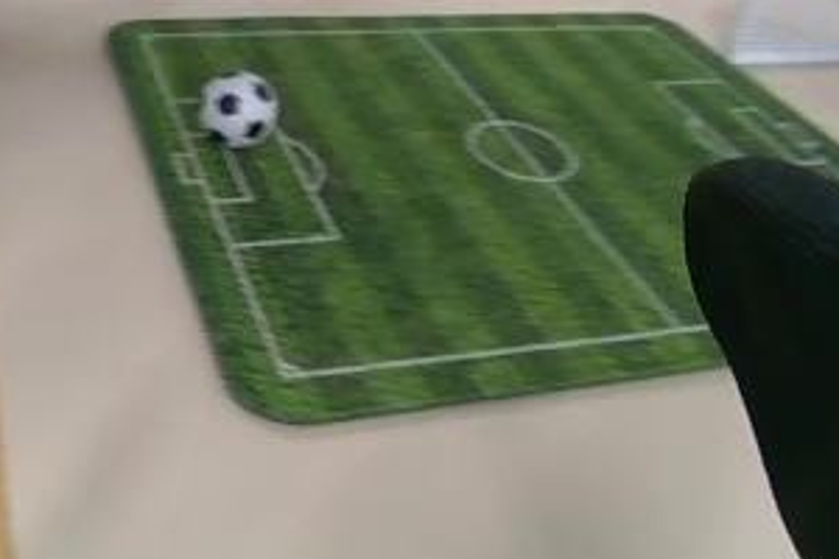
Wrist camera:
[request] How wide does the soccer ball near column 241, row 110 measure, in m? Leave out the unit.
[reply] 0.022
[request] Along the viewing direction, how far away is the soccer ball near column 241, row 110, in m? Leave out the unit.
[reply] 0.320
